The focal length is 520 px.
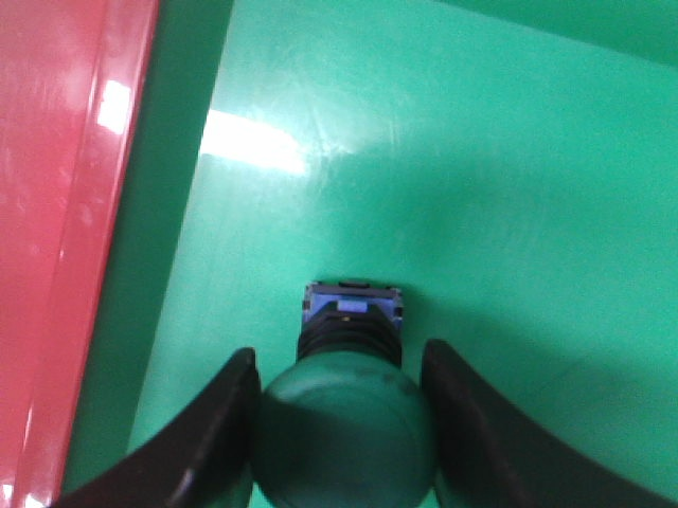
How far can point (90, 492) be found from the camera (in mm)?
65

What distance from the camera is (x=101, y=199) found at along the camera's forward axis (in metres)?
0.146

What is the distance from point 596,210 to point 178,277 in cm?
14.1

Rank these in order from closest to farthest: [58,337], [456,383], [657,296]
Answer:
[456,383] → [58,337] → [657,296]

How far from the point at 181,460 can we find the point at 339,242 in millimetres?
110

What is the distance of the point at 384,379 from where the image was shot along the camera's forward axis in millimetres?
98

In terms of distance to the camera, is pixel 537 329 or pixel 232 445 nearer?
pixel 232 445

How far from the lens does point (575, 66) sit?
0.166m

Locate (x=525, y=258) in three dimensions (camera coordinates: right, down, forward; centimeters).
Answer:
(6.3, 0.6, 17.5)

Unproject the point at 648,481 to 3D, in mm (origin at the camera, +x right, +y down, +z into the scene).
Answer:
(108, 82, 181)

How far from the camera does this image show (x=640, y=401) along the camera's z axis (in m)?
0.178

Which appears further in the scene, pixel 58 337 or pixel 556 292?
pixel 556 292

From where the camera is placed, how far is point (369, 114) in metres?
0.171

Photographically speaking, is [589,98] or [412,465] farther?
[589,98]

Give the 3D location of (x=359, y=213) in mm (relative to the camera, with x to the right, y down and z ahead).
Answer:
(8, -10, 174)

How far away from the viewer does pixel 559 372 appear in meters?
0.178

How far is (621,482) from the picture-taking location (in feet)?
0.211

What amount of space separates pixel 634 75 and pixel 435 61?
0.062m

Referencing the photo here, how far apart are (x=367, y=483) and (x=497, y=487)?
0.113 ft

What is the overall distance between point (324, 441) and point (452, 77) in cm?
12.1

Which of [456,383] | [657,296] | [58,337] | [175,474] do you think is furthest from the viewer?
[657,296]

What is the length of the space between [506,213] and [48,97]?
0.155 m

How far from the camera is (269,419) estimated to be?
0.320 ft
